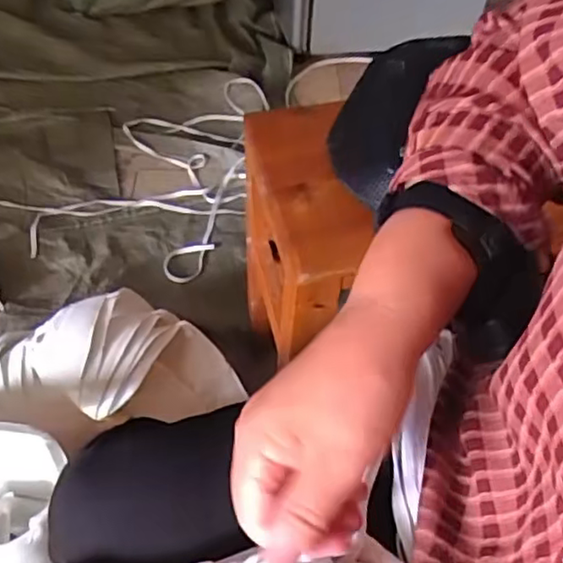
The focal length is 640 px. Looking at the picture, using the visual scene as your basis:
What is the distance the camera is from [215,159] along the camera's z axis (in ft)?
4.15

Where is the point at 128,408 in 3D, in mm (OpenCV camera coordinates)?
(-190, 158, 773)

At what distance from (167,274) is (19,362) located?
0.34m

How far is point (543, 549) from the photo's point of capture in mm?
273

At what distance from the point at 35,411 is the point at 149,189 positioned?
63.1 centimetres

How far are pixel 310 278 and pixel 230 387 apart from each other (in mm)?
377

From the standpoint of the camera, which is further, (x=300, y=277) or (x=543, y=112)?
(x=300, y=277)

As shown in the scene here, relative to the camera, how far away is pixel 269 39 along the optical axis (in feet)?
5.01

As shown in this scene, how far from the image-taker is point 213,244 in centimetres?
113.7

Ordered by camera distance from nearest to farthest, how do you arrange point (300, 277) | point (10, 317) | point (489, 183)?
1. point (489, 183)
2. point (300, 277)
3. point (10, 317)

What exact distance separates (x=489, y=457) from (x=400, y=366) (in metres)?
0.11

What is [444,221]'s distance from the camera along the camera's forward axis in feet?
1.04

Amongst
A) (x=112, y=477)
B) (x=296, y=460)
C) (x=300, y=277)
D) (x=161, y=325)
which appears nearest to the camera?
(x=296, y=460)

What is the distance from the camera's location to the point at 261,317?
3.005ft

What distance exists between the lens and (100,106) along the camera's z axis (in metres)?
1.40

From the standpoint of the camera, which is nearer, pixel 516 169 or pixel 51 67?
pixel 516 169

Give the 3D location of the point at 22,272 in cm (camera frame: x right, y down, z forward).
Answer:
(-43.7, -1.4, 106.7)

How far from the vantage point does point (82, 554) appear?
0.37m

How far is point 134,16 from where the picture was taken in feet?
5.36

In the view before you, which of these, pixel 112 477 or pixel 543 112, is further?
pixel 112 477

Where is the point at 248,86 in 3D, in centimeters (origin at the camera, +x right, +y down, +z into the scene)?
(-7.4, -42.6, 142.5)

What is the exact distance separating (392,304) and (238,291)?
0.82 metres

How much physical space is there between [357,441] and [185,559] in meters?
0.16
